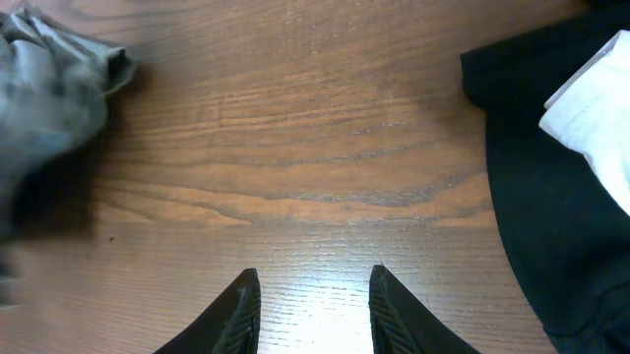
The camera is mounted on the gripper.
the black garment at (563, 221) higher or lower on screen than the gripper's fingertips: higher
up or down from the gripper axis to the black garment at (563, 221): down
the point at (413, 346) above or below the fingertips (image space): below
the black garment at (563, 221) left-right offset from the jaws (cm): 14.3 right
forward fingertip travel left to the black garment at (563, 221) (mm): 83
